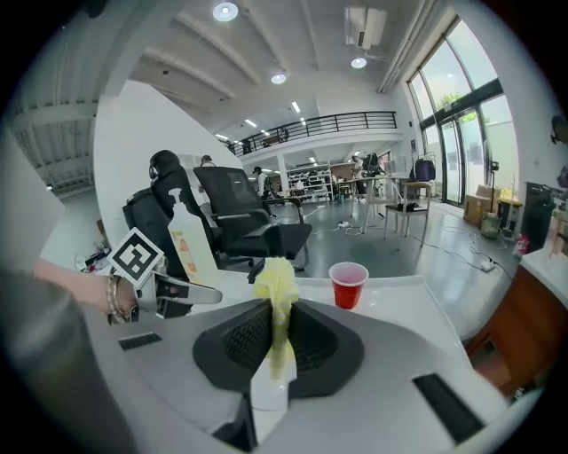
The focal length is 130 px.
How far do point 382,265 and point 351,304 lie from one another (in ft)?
3.56

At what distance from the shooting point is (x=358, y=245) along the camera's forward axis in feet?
4.72

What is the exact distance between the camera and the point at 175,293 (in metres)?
0.17

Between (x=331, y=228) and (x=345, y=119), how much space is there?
508.1cm

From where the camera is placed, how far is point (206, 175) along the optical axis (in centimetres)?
74.7

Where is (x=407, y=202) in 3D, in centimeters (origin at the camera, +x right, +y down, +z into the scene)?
(121.7, -28.9, 102.5)

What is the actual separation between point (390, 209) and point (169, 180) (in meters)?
2.00

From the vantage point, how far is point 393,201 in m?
1.44

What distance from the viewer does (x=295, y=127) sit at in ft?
15.81

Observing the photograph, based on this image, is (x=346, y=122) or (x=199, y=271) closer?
(x=199, y=271)

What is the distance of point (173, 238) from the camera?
0.32 m

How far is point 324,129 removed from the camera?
4506 mm

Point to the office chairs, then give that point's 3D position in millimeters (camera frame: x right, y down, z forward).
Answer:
[240, 213], at (-199, -86, 598)

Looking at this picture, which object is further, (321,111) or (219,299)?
(321,111)

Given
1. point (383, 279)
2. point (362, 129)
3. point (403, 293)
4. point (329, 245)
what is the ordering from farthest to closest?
1. point (362, 129)
2. point (329, 245)
3. point (383, 279)
4. point (403, 293)

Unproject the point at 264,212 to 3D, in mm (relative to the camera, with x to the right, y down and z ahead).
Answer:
(-86, -83, 562)

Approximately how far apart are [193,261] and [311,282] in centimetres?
32.5

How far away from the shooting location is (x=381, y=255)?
3.765 feet
